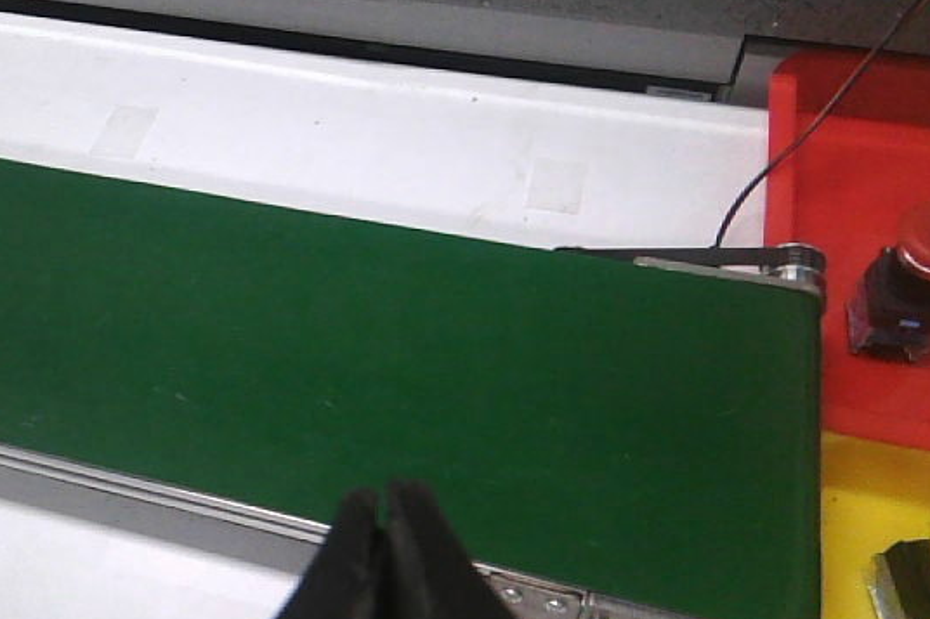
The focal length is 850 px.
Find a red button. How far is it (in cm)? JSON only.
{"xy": [916, 245], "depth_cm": 35.8}
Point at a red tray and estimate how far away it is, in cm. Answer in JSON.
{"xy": [840, 193], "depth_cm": 47.3}
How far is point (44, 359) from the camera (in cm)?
36.9
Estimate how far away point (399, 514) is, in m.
0.103
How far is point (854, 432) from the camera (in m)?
0.361
